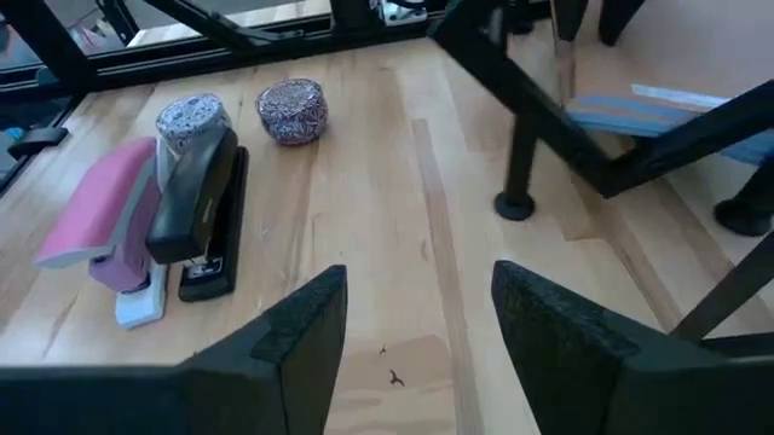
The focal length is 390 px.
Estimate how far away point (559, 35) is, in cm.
26.2
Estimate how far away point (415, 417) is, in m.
0.202
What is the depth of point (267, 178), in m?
0.343
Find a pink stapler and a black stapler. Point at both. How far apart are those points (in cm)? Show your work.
Pink stapler: at (98, 235), depth ≈ 22.4 cm
Black stapler: at (195, 231), depth ≈ 24.0 cm
Difference in the image plane ≈ 4.8 cm
Depth difference = 24.0 − 22.4 = 1.6 cm
Straight-line distance = √(difference in the image plane² + depth difference²) = √(4.8² + 1.6²) = 5.1 cm
